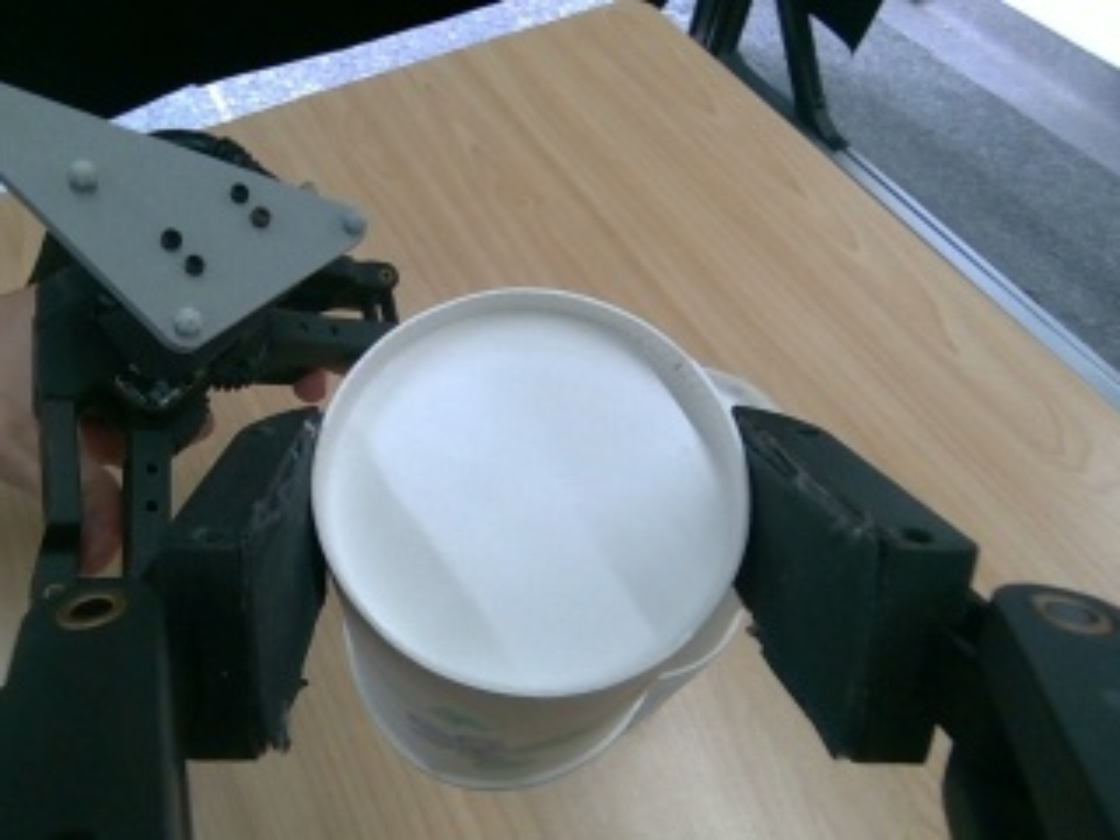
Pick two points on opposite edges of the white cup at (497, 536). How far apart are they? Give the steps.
Actual span ≈ 4.8 cm
Edges: (321, 532), (745, 543)
Apparent span = √((745 - 321)² + (543 - 532)²) = 424 px
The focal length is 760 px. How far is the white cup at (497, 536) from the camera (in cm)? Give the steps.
Depth = focal length · actual span / apparent span = 760 · 4.8 / 424 = 8.6 cm
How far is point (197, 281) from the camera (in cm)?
16.8
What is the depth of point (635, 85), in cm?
54.0
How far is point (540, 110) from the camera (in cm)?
52.8
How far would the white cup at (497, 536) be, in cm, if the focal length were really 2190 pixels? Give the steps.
Depth = focal length · actual span / apparent span = 2190 · 4.8 / 424 = 24.8 cm
